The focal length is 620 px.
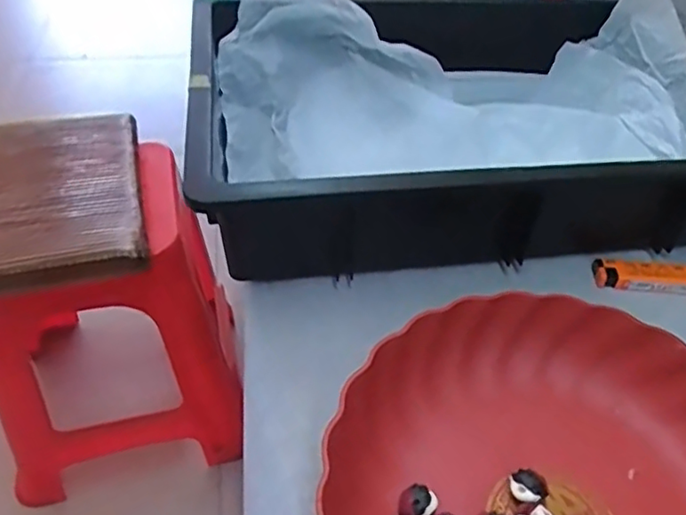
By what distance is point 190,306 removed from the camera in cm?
99.0

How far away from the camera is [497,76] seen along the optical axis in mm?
659

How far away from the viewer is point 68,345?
1395mm

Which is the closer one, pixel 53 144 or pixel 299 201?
pixel 299 201

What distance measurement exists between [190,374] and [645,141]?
80.2cm

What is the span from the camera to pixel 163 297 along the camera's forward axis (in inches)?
37.74

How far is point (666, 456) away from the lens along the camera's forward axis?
35.6 centimetres

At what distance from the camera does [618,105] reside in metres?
0.59

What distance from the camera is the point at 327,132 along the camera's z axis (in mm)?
558

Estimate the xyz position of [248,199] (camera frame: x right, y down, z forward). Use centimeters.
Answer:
(-5.5, -3.4, 37.3)

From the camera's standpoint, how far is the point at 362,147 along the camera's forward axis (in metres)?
0.55

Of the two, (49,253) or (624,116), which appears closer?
(624,116)

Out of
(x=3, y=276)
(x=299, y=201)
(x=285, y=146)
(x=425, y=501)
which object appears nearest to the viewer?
(x=425, y=501)

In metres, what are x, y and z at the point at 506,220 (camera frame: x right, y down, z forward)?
(0.116, -0.026, 0.432)

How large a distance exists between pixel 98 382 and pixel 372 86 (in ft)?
3.60

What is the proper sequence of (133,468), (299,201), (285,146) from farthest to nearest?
(133,468) > (285,146) > (299,201)

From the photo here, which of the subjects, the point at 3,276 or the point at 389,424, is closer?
the point at 389,424

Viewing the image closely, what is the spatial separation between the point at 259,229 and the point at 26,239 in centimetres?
56.8

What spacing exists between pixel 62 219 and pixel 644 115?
733 mm

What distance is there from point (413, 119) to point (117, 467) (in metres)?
0.86

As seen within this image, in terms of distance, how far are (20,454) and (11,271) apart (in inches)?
17.12

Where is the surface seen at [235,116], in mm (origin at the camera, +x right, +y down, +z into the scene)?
(-93, -124, 550)

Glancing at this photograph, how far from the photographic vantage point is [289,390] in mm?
378
